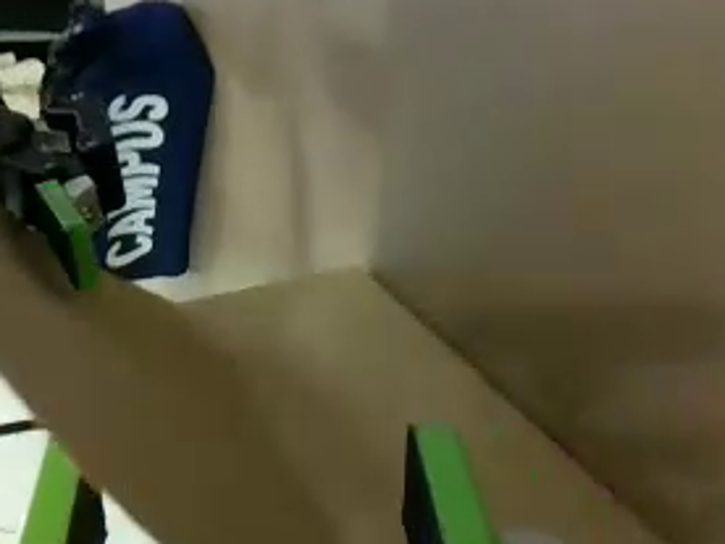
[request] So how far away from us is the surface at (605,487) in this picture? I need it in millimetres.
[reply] 287 millimetres
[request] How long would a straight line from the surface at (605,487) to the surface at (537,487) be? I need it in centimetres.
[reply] 2.3 centimetres
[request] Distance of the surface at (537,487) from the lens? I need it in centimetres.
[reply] 28.3 centimetres
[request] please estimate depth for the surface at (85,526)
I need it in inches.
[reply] 4.9 inches
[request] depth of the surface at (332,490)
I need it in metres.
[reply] 0.277 metres
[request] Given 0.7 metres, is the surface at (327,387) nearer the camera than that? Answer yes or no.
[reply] Yes
